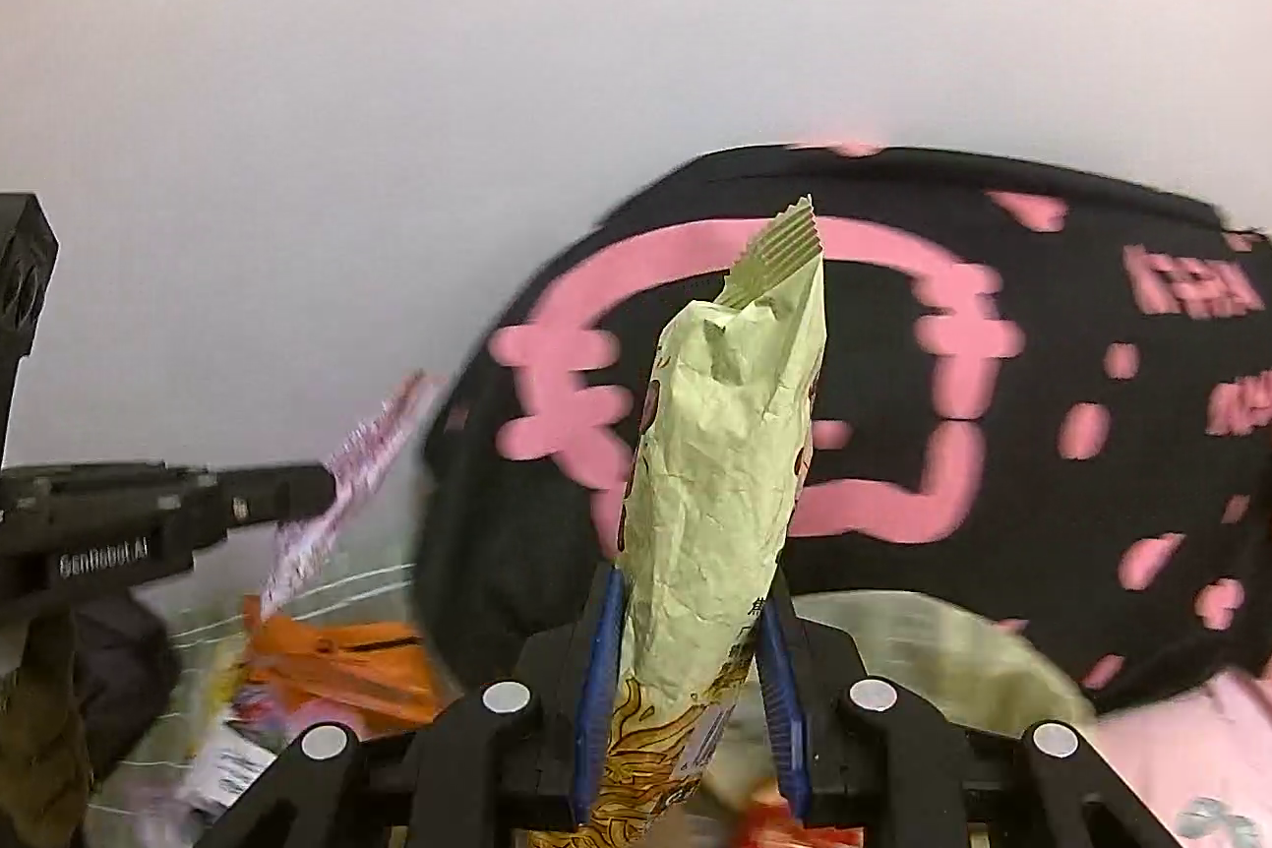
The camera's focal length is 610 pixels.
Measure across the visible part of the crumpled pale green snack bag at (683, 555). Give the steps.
True size ≈ 3.1 cm
Edge pixels: (618, 538), (772, 579)
Size in the image = sqrt((772 - 618)^2 + (579 - 538)^2) = 159 px
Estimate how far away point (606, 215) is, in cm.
36.4
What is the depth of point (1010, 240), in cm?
37.5
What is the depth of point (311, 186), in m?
0.309
